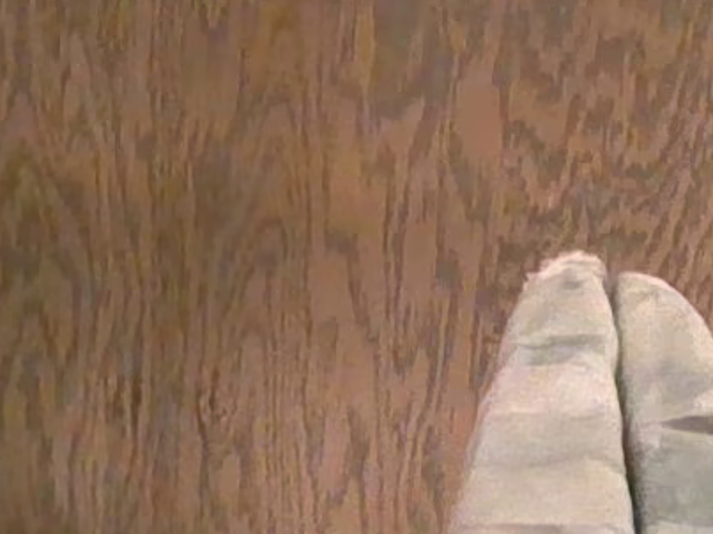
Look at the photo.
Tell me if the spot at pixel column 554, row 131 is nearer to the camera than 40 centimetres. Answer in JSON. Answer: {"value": false}
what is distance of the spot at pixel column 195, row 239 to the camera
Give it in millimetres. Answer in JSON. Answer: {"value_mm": 612}
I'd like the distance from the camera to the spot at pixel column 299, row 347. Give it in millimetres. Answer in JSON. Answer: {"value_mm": 603}
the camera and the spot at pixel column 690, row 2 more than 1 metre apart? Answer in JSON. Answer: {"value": false}
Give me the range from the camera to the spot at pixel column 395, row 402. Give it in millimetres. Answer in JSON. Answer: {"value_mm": 596}
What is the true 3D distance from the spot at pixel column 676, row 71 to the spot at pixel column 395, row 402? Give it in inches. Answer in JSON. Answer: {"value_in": 9.0}
